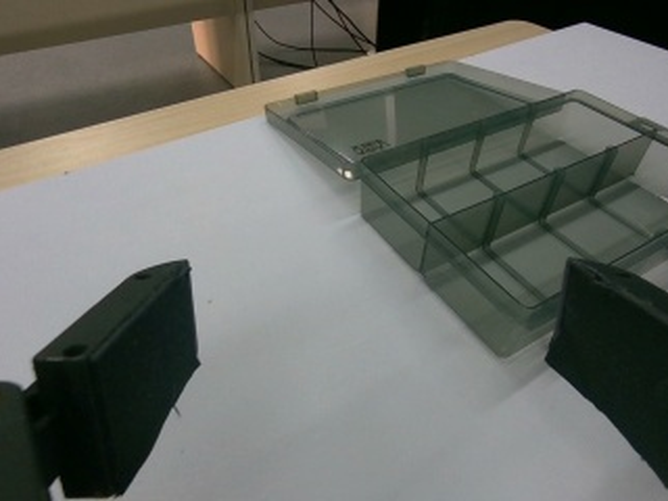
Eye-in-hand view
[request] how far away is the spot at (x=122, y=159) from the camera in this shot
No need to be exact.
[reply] Around 333 mm
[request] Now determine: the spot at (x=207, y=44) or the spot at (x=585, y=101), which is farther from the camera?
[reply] The spot at (x=207, y=44)
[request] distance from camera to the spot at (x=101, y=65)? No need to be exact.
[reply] Around 2011 mm
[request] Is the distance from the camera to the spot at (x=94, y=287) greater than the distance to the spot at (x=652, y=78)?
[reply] Nope
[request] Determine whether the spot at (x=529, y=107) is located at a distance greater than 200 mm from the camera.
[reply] Yep
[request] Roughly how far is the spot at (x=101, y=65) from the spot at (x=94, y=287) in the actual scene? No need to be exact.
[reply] Around 2153 mm
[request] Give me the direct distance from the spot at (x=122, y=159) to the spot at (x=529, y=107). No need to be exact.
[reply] Around 297 mm
